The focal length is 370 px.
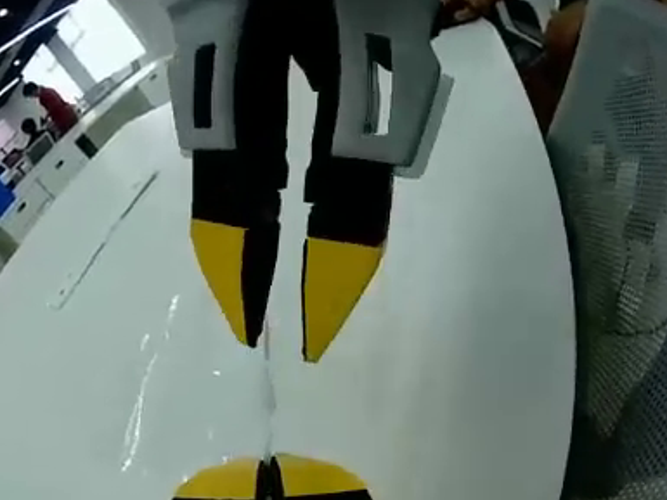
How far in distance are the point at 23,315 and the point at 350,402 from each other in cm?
60.8

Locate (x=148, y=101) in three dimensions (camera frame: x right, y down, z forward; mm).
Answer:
(-1727, -1522, 3062)

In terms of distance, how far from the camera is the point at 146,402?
0.828 feet

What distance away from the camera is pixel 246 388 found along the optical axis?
23.5 cm

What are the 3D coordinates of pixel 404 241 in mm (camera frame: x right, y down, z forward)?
(55, -7, 279)

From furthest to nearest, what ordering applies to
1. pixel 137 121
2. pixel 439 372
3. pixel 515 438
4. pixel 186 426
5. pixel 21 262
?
pixel 137 121, pixel 21 262, pixel 186 426, pixel 439 372, pixel 515 438

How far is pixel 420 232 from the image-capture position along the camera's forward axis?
10.99 inches

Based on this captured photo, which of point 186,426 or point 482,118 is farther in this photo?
point 482,118

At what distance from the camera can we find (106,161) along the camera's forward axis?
2.892 ft

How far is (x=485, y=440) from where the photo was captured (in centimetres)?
16.3

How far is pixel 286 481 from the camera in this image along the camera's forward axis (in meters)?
0.083

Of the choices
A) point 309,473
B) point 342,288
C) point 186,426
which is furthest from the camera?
point 186,426

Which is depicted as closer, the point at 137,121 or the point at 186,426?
the point at 186,426

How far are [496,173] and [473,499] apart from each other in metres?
0.248

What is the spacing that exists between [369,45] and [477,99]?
362mm

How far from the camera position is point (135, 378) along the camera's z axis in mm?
275

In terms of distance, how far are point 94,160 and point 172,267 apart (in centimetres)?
91.6

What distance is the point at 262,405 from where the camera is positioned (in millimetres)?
221

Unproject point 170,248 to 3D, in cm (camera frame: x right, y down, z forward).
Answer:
(-18.8, -0.4, 39.8)

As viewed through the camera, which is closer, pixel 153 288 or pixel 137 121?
pixel 153 288

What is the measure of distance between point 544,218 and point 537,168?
0.205 ft

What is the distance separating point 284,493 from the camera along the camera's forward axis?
7.7cm

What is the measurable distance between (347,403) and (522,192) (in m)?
0.211
